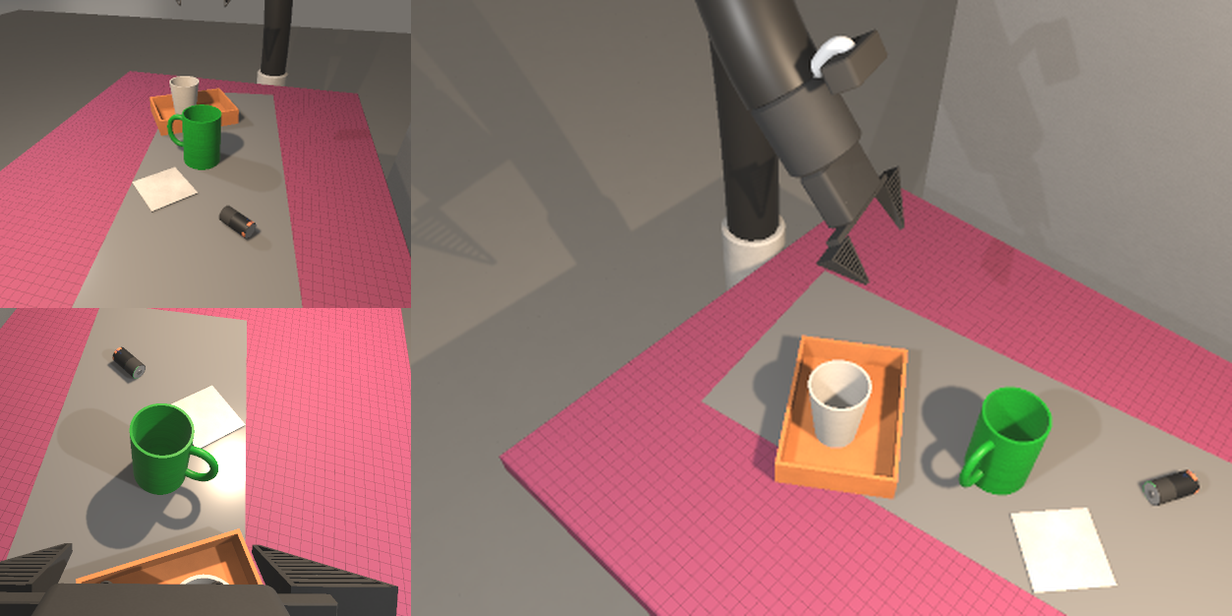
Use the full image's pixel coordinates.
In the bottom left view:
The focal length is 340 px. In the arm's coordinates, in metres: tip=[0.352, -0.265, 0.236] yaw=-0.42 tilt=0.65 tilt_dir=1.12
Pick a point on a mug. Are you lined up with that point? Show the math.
Mug: at (164, 439)
Spot straight below the gripper: (155, 605)
Error right in the picture ≈ 0.007 m
Error up in the picture ≈ 0.192 m
Picture right, in the arm's axes = (cos(yaw), sin(yaw)) = (cos(-0.42), sin(-0.42)) = (0.913, -0.408)
Picture up, in the arm's axes = (-sin(yaw), cos(yaw)) = (0.408, 0.913)
Move = error right * picture right + error up * picture up = 0.007 * (0.913, -0.408) + 0.192 * (0.408, 0.913) = (0.085, 0.172) m
New position = tip + move = (0.352, -0.265) + (0.085, 0.172) = (0.437, -0.093) m
Length of the move = sqrt(0.085^2 + 0.172^2) = 0.192 m
Lined up (within 0.02 m)? 0.192 >= 0.02, so no
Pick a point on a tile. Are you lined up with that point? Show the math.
Tile: at (209, 416)
Spot straight below the gripper: (155, 605)
Error right in the picture ≈ 0.073 m
Error up in the picture ≈ 0.245 m
Picture right, in the arm's axes = (cos(yaw), sin(yaw)) = (cos(-0.42), sin(-0.42)) = (0.913, -0.408)
Picture up, in the arm's axes = (-sin(yaw), cos(yaw)) = (0.408, 0.913)
Move = error right * picture right + error up * picture up = 0.073 * (0.913, -0.408) + 0.245 * (0.408, 0.913) = (0.167, 0.194) m
New position = tip + move = (0.352, -0.265) + (0.167, 0.194) = (0.519, -0.071) m
Length of the move = sqrt(0.167^2 + 0.194^2) = 0.256 m
Lined up (within 0.02 m)? 0.256 >= 0.02, so no
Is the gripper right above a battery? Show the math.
Battery: at (129, 362)
Spot straight below the gripper: (155, 605)
Error right in the picture ≈ -0.048 m
Error up in the picture ≈ 0.326 m
Picture right, in the arm's axes = (cos(yaw), sin(yaw)) = (cos(-0.42), sin(-0.42)) = (0.913, -0.408)
Picture up, in the arm's axes = (-sin(yaw), cos(yaw)) = (0.408, 0.913)
Move = error right * picture right + error up * picture up = -0.048 * (0.913, -0.408) + 0.326 * (0.408, 0.913) = (0.089, 0.317) m
New position = tip + move = (0.352, -0.265) + (0.089, 0.317) = (0.441, 0.052) m
Length of the move = sqrt(0.089^2 + 0.317^2) = 0.329 m
Lined up (within 0.02 m)? 0.329 >= 0.02, so no
